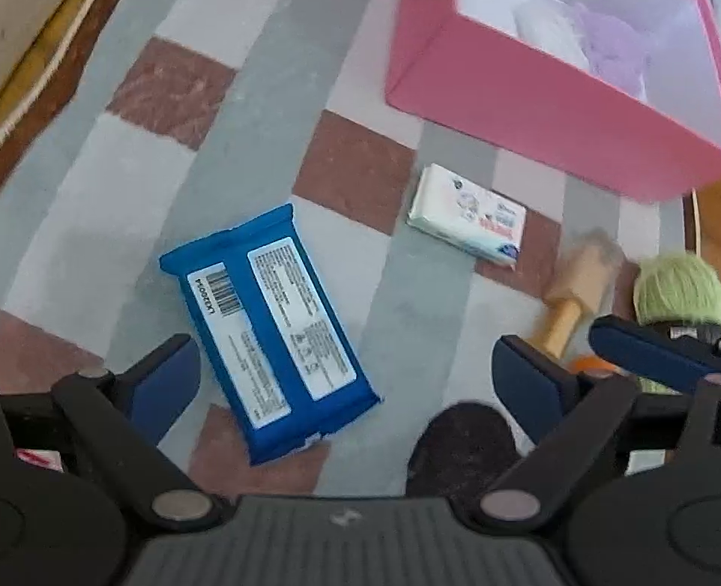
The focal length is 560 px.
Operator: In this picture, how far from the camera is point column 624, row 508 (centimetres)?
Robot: I'd estimate 6.2cm.
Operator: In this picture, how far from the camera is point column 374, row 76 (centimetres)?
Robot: I'd estimate 37.4cm.
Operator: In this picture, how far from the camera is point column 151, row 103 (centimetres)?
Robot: I'd estimate 31.2cm.
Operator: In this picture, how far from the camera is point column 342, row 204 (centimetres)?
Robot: I'd estimate 34.4cm.
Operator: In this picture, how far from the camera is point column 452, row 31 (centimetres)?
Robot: I'd estimate 28.9cm.
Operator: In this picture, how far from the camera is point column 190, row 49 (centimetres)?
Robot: I'd estimate 32.8cm.
